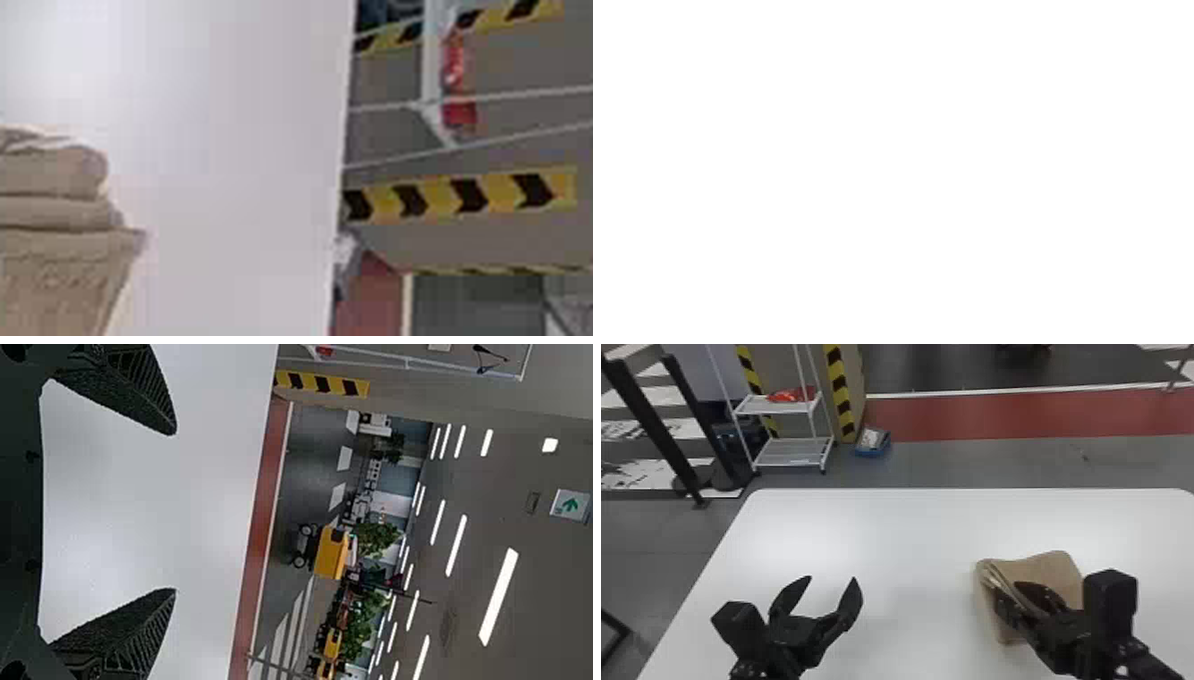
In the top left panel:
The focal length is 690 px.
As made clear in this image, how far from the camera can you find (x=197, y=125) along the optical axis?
1.349 ft

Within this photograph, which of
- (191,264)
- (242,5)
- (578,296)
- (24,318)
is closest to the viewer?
(24,318)

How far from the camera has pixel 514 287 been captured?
5.326m

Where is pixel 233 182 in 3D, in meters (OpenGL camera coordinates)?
(-0.042, -0.009, -0.439)

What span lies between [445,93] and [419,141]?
224 mm

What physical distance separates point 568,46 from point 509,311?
3265mm

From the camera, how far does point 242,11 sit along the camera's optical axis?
474 mm

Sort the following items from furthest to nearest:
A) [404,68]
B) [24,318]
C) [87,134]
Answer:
1. [404,68]
2. [87,134]
3. [24,318]

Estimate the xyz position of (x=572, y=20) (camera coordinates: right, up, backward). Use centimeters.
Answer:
(86.1, 46.3, -227.4)

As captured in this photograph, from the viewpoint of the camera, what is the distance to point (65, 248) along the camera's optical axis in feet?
0.913

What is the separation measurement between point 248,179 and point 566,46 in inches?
79.93

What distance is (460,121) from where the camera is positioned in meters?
2.100

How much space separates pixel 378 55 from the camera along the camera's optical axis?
2.548 m

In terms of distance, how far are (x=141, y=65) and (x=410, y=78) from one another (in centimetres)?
214.4

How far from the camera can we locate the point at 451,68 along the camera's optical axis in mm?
2118

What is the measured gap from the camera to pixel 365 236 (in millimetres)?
2636

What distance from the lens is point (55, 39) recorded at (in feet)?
1.039

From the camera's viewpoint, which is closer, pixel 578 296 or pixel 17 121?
pixel 17 121

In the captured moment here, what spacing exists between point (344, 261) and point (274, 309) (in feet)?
5.679

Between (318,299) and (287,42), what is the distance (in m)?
0.196

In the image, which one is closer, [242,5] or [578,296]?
[242,5]

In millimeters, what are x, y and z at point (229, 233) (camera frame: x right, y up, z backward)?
(-43, -41, -428)

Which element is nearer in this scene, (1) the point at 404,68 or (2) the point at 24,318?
(2) the point at 24,318
